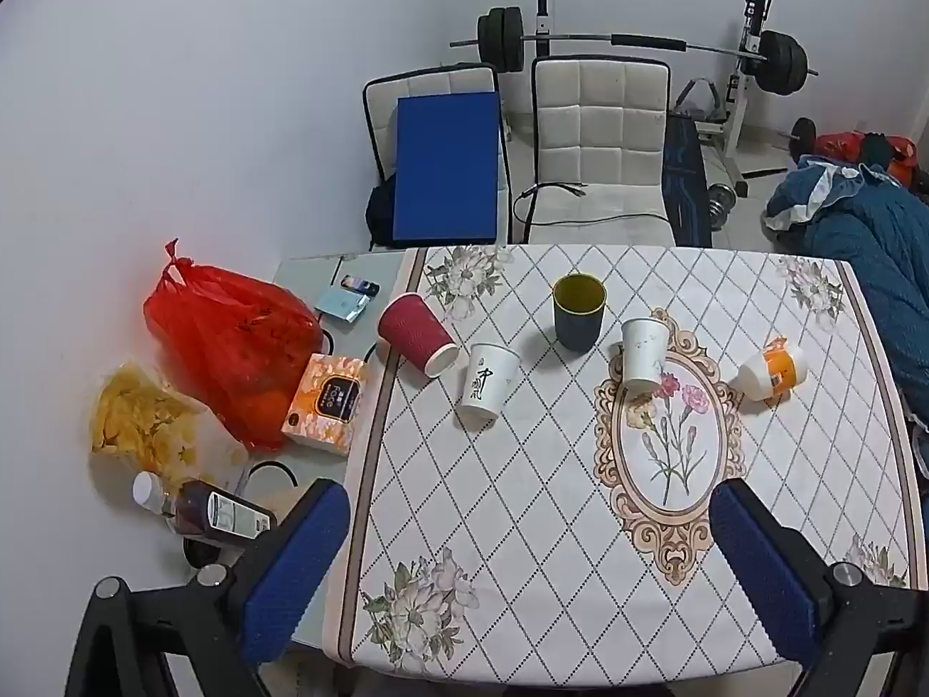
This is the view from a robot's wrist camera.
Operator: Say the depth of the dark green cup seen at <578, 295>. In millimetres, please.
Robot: It's 610 mm away.
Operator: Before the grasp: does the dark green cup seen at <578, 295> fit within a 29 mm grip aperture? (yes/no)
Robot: No
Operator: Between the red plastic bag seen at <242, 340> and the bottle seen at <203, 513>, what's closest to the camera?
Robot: Going with the bottle.
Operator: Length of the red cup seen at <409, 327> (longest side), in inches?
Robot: Approximately 5.0 in.
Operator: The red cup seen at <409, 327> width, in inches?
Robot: That'd be about 2.8 in.
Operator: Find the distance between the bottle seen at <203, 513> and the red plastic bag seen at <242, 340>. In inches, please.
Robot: It's about 10.0 in.
